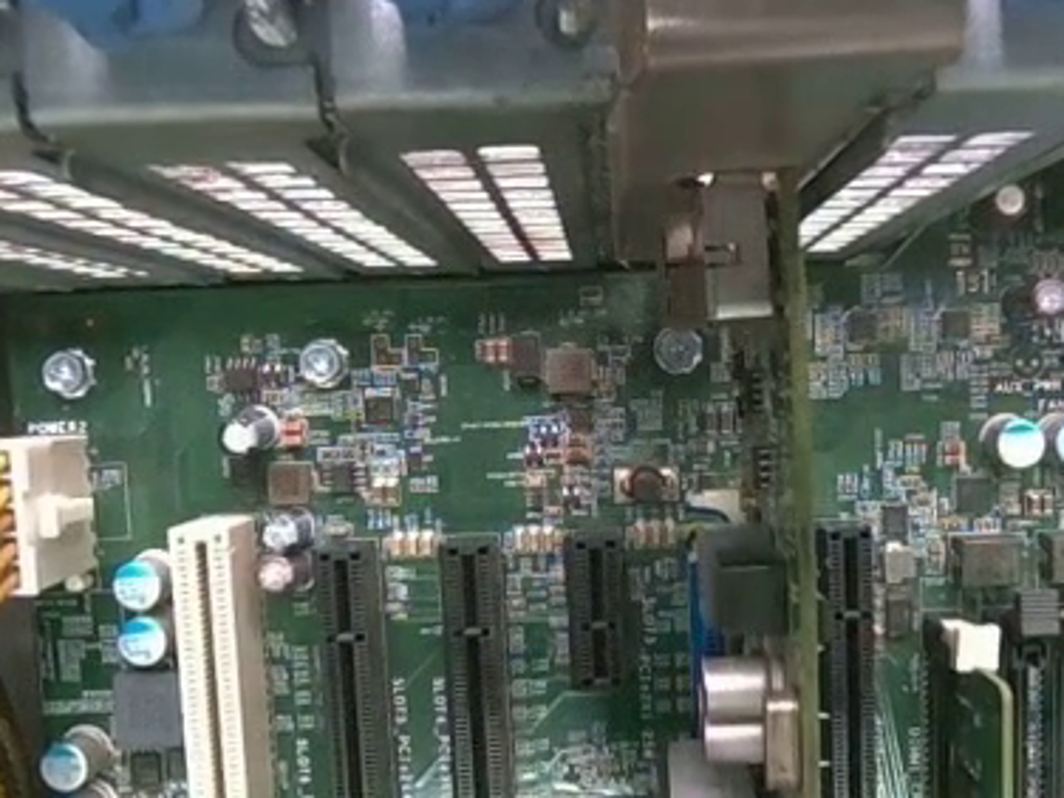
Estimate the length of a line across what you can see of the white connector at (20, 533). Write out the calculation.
True size: about 2.3 cm
Opposite edges: (13, 440), (26, 595)
Size in pixels = sqrt((26 - 13)^2 + (595 - 440)^2) = 156 px
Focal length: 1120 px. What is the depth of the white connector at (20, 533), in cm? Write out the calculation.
Depth = focal length * true size / size in pixels = 1120 * 2.3 / 156 = 16.5 cm
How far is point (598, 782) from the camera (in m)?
0.192
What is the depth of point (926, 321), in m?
0.188
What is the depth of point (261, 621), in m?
0.186
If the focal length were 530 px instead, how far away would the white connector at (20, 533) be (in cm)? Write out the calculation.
Depth = focal length * true size / size in pixels = 530 * 2.3 / 156 = 7.8 cm
